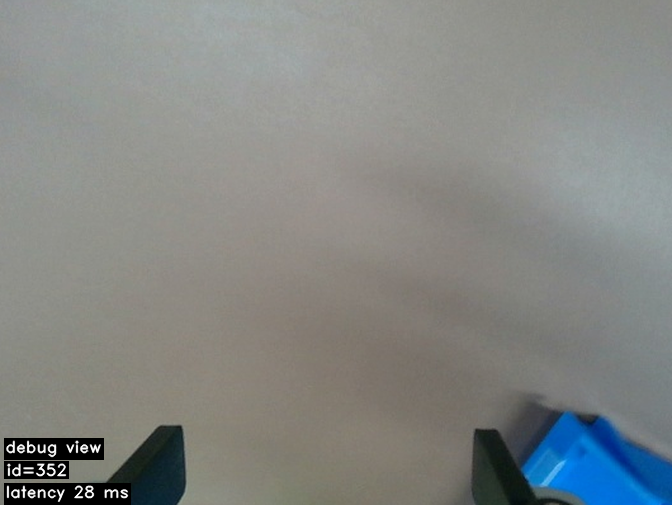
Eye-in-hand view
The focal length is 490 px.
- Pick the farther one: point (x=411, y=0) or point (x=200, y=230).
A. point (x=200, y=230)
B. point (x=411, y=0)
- A.
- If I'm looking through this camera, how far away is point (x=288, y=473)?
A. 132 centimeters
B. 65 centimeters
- B.
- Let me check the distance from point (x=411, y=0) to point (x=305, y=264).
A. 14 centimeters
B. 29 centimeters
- B.
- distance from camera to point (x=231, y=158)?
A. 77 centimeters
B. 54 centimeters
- B.
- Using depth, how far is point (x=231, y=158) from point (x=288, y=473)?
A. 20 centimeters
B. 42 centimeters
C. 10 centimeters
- B.
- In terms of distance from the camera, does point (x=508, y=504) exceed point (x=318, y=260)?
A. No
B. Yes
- A.
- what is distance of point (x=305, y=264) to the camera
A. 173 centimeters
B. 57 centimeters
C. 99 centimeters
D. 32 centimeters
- B.
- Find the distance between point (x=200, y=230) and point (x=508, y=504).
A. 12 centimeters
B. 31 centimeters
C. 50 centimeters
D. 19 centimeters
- C.
